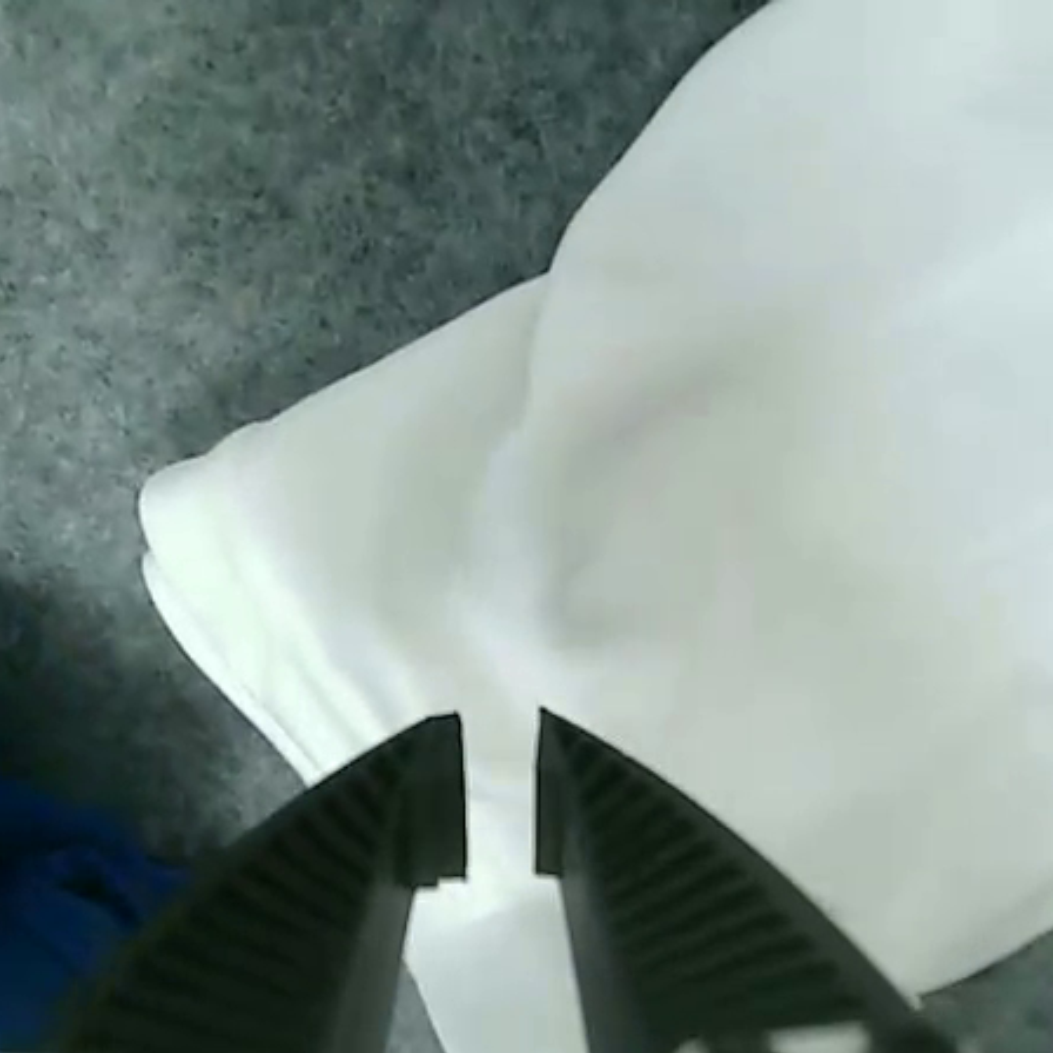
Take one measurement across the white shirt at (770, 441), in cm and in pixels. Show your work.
Physical size ≈ 14.9 cm
Opposite edges: (649, 124), (973, 971)
Apparent size = √((973 − 649)² + (971 − 124)²) = 907 px
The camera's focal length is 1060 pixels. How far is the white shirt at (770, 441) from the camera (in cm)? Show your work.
Distance = focal length × physical size / apparent size = 1060 × 14.9 / 907 = 17.4 cm
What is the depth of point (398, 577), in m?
0.168
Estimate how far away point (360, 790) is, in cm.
11.4
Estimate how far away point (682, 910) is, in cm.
9.5
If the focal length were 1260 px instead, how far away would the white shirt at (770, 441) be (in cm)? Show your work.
Distance = focal length × physical size / apparent size = 1260 × 14.9 / 907 = 20.7 cm
